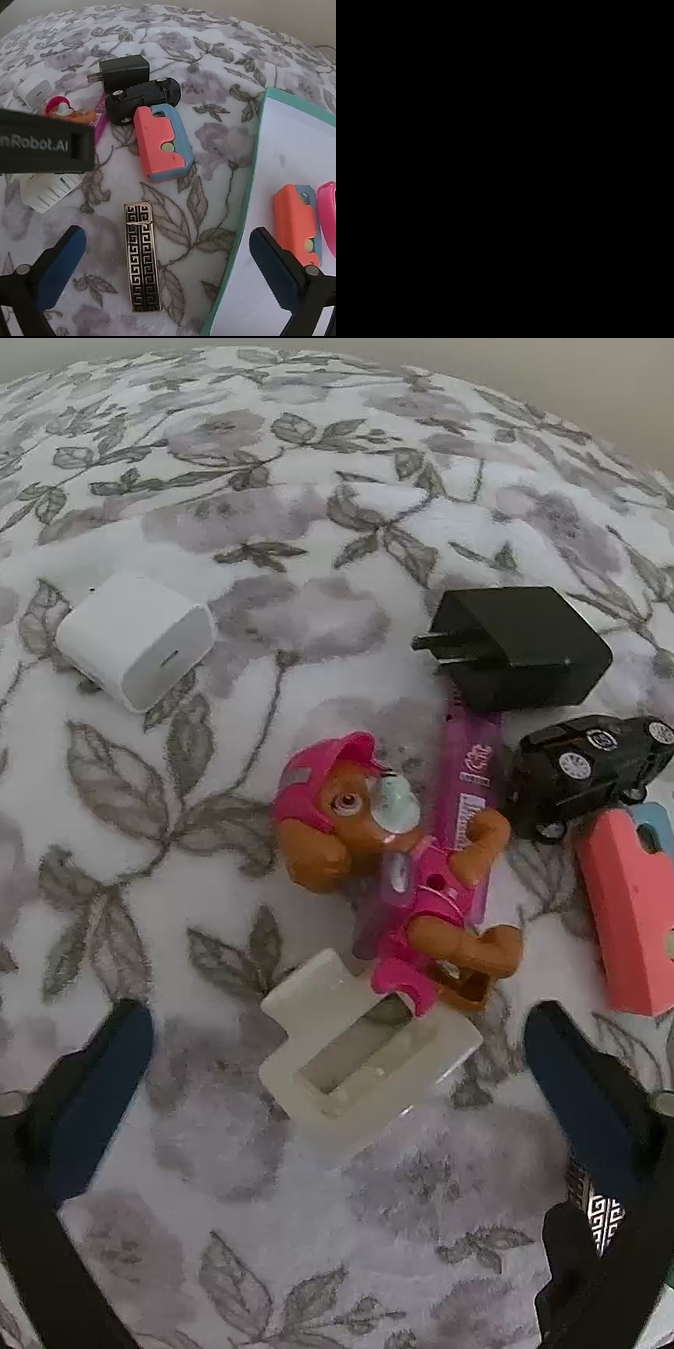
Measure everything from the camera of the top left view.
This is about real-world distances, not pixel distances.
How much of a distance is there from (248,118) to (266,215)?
0.101 meters

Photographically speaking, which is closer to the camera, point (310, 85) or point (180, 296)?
point (180, 296)

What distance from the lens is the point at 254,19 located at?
12.68 inches

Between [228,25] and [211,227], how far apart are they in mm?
359

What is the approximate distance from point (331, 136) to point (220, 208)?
16.7cm

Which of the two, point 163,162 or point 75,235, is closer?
point 75,235

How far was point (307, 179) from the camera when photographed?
0.155 metres

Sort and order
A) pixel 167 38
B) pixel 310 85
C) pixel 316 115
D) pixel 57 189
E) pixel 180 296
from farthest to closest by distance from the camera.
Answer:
pixel 167 38 → pixel 310 85 → pixel 316 115 → pixel 57 189 → pixel 180 296

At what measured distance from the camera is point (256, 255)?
0.096m

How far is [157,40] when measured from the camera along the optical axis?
0.262m

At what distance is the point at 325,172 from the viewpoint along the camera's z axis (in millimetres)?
157

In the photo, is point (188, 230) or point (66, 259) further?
point (188, 230)

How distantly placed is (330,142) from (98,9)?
574 mm

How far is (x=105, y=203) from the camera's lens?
15.5cm

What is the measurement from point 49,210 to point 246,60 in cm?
29.5

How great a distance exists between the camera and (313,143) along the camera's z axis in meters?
0.172

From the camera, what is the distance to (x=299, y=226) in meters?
0.117

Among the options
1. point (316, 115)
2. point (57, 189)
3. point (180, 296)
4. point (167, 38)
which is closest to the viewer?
point (180, 296)

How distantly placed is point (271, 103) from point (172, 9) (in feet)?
1.088

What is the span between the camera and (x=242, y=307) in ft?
0.369

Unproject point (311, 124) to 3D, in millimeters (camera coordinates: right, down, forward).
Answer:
(160, -48, 179)

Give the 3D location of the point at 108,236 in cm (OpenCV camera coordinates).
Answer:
(-4.5, 5.2, 14.3)

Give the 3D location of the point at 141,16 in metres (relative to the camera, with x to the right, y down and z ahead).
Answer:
(-0.054, -0.308, 0.322)
